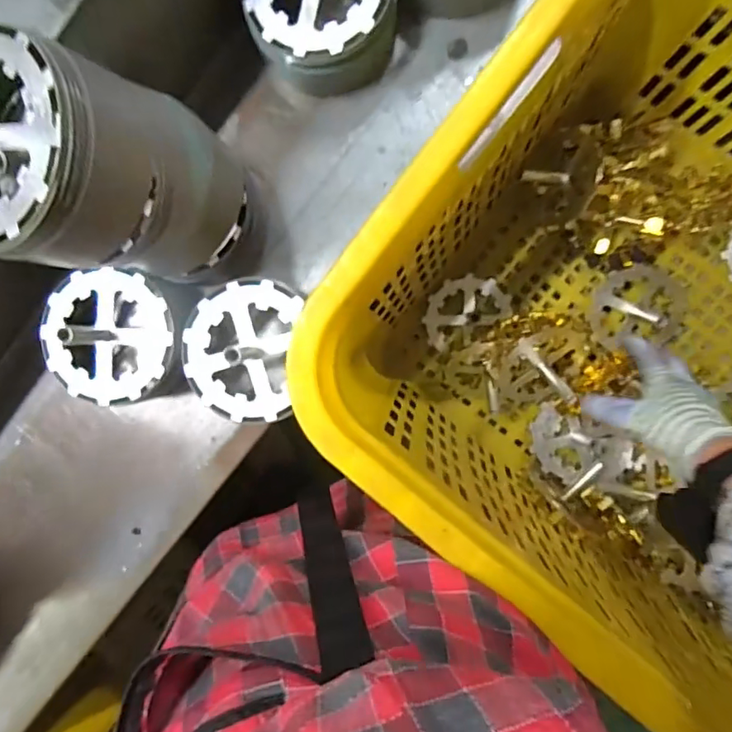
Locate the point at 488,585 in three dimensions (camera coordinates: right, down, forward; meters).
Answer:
(0.086, 0.158, 0.403)

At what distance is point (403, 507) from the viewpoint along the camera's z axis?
0.408 metres

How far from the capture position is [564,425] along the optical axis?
77.0 centimetres

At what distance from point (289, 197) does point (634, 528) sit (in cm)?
56.1

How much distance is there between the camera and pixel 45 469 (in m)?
0.576

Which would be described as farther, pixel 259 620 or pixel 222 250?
pixel 222 250

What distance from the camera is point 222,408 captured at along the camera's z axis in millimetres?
484

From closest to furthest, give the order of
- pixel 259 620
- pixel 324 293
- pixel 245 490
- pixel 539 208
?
pixel 259 620 → pixel 324 293 → pixel 245 490 → pixel 539 208

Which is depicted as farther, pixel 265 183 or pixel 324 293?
pixel 265 183

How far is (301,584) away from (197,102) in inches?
18.22

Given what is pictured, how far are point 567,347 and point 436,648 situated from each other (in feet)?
1.522

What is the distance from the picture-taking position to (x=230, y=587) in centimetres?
39.9

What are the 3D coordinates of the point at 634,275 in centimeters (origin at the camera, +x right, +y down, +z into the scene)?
(34.6, -11.8, 74.0)

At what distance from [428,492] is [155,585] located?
0.362 meters

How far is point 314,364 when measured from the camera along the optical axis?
0.407 metres

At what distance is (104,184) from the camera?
31.3 centimetres

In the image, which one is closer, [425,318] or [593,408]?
[593,408]

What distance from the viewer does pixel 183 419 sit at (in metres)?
0.558

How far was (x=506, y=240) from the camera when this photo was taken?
790 millimetres

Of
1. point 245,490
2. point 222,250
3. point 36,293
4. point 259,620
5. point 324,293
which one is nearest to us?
point 259,620

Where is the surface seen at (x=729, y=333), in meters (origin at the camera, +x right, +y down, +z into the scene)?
(0.481, -0.044, 0.770)

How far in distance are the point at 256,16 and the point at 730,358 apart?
0.719m

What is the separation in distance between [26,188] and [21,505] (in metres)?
0.432
